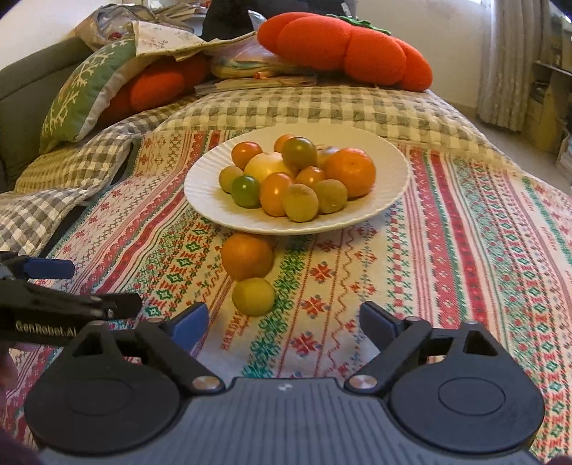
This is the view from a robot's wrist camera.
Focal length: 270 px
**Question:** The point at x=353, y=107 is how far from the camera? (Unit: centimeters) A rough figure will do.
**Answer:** 33 cm

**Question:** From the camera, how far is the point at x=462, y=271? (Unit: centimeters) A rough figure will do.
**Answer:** 18 cm

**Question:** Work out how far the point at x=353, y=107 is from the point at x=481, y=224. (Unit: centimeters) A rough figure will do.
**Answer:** 23 cm

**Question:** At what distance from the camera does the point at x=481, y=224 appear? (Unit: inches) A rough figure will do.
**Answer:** 8 in

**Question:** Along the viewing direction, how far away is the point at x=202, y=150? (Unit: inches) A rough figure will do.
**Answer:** 14 in

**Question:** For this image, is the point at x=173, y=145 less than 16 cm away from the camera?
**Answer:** no

